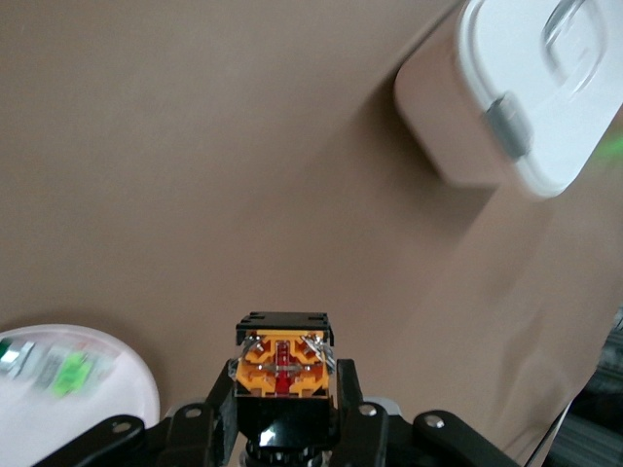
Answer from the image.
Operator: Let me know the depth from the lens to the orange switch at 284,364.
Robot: Approx. 5.3 inches.
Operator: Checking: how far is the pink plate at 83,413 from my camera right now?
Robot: Approx. 13.4 inches.
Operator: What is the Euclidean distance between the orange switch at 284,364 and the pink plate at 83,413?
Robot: Approx. 12.1 inches.
